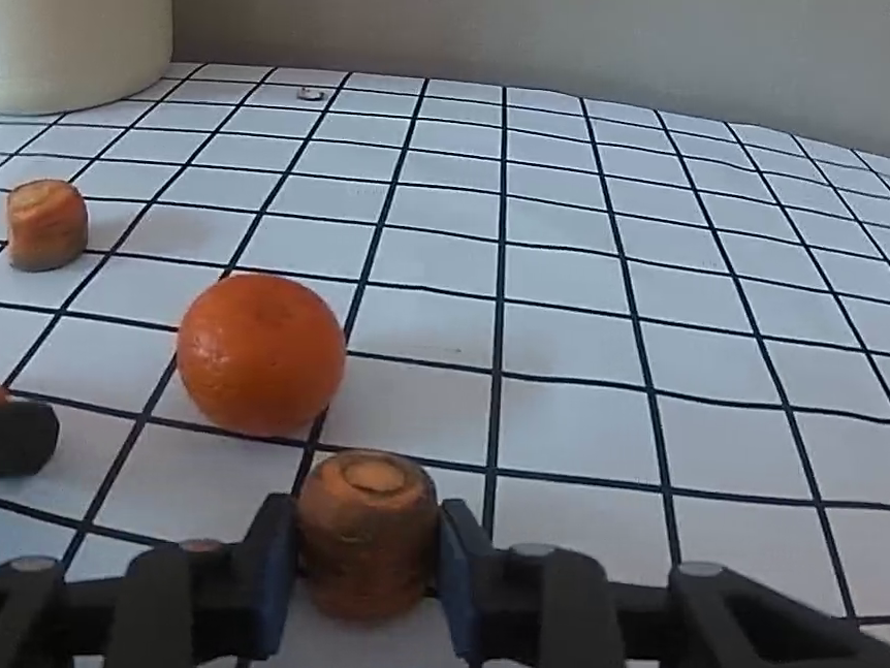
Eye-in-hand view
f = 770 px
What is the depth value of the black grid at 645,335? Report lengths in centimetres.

24.9 cm

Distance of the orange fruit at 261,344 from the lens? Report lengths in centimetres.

18.5 cm

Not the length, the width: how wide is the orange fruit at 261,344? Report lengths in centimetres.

4.3 cm

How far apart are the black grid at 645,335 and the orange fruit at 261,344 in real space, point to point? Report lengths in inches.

5.3 in

